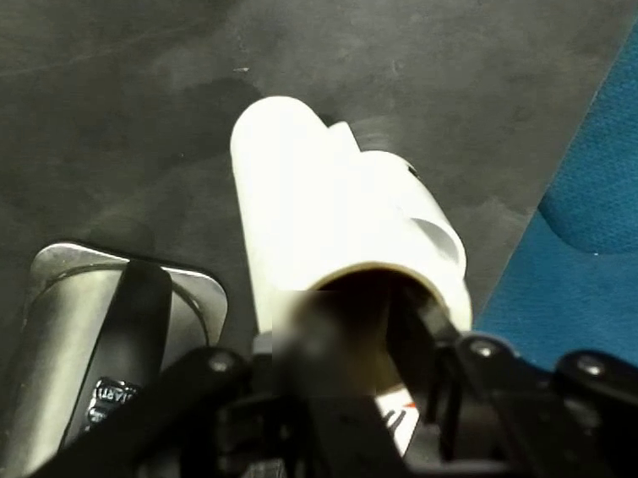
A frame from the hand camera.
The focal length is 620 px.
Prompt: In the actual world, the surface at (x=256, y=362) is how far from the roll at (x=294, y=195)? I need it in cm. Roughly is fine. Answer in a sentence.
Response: As the crow flies, the surface at (x=256, y=362) to the roll at (x=294, y=195) is 7 cm.

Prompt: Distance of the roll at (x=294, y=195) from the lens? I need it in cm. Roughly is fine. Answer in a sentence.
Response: The roll at (x=294, y=195) appears at a camera distance of 19 cm.

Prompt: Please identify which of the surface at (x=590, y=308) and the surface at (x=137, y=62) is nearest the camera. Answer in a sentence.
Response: Between the surface at (x=590, y=308) and the surface at (x=137, y=62), the lens is nearest to the surface at (x=137, y=62).

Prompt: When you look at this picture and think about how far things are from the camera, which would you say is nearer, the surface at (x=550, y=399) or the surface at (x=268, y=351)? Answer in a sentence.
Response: In the depth comparison of the surface at (x=550, y=399) and the surface at (x=268, y=351), the closer one is the surface at (x=550, y=399).

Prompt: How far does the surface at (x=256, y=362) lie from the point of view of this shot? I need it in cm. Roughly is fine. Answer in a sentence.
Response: The image puts the surface at (x=256, y=362) at a depth of 13 cm.

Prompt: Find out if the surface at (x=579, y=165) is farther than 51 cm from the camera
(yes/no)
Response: yes

